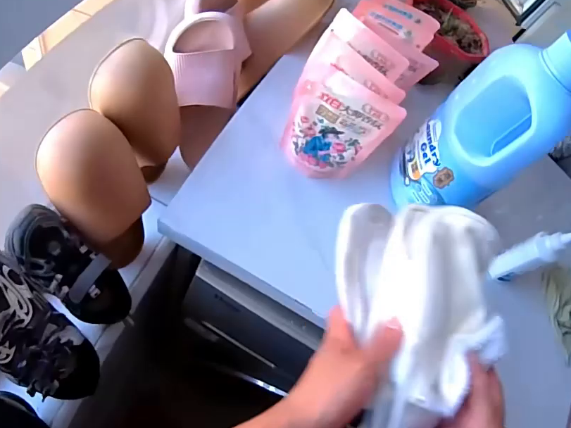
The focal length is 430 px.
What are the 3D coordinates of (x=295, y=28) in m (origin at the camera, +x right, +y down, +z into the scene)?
(0.020, -0.296, 0.639)

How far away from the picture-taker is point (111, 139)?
442mm

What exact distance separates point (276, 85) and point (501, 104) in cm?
32.0

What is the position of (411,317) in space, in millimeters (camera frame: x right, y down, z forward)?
(100, 78, 321)

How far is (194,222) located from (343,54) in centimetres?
26.1

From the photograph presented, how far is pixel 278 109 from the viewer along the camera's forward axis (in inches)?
23.40

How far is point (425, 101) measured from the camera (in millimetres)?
716

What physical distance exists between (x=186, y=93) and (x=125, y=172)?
17.2 cm

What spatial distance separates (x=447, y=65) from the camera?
26.32 inches

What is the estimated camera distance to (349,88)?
44.8 centimetres

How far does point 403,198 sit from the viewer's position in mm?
566

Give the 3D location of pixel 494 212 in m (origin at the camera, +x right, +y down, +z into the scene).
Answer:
(0.558, -0.027, 1.062)

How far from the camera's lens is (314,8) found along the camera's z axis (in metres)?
0.64

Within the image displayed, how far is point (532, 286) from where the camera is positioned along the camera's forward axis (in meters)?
0.62

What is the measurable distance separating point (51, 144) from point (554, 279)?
2.549ft

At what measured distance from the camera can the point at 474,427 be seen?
308mm
